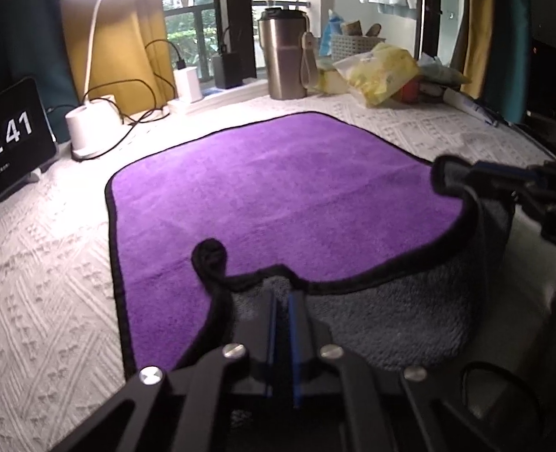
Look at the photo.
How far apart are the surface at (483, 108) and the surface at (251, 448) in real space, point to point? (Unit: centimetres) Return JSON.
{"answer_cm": 59.8}
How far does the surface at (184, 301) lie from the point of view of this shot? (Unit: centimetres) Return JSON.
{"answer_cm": 14.1}
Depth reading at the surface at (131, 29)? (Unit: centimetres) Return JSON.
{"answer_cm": 29.8}
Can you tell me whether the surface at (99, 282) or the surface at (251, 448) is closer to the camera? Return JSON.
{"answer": "surface at (251, 448)"}
